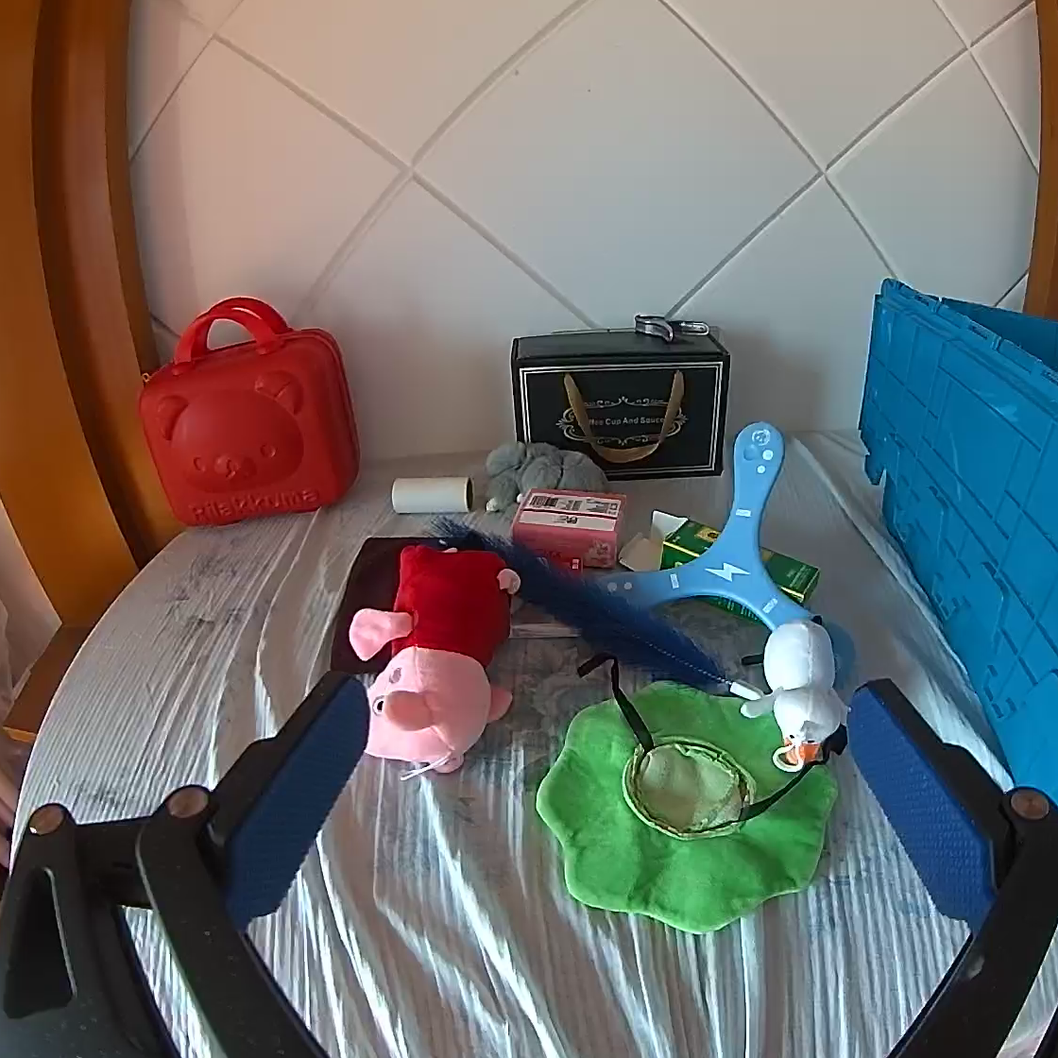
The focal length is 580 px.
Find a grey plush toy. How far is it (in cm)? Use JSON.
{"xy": [517, 468], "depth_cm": 70.8}
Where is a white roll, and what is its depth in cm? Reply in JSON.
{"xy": [412, 493], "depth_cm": 69.2}
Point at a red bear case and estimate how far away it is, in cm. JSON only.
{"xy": [249, 430], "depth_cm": 61.0}
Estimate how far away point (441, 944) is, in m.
0.282
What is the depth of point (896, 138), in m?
0.680
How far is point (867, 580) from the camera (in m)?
0.593
